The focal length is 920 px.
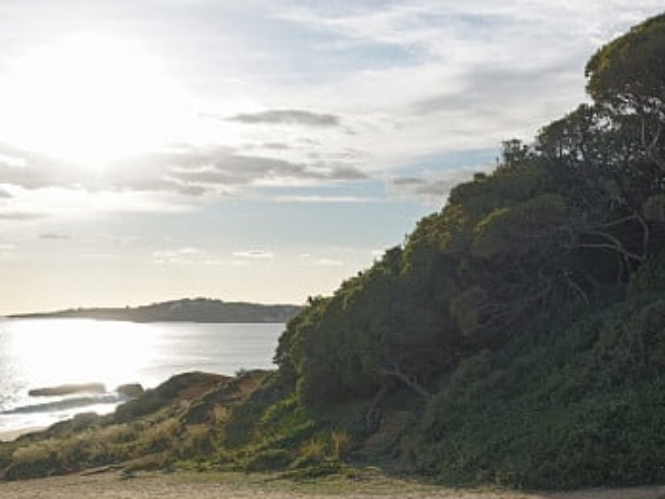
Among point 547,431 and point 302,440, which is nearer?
point 547,431

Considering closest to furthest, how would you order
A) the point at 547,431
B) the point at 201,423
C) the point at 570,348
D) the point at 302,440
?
the point at 547,431 < the point at 570,348 < the point at 302,440 < the point at 201,423

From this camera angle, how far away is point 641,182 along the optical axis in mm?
25989

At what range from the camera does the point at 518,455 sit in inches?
679

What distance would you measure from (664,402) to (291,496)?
745 centimetres

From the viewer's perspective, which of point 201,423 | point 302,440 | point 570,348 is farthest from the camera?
point 201,423

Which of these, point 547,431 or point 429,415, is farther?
point 429,415

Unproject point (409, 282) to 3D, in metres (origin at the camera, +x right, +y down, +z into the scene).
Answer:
(2.23, 0.93, 26.12)

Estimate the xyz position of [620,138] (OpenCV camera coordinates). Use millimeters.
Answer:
(8351, -3233, 25735)

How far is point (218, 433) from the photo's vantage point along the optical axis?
1190 inches

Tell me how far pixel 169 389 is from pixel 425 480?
93.0 feet

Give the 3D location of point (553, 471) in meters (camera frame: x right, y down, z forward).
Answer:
(3.94, 3.97, 15.99)

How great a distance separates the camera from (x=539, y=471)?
1615 cm

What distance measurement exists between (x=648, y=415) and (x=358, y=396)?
1276 centimetres

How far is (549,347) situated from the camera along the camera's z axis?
22360 millimetres

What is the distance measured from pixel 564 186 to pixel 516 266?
329 cm

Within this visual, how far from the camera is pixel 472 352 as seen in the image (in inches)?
1008

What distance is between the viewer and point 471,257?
988 inches

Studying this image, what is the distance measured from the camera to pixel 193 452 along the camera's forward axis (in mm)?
28000

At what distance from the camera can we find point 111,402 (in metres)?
73.8

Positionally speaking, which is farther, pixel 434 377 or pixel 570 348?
pixel 434 377

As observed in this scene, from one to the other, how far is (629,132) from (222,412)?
56.4 feet

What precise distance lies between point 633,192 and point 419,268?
6.73 meters
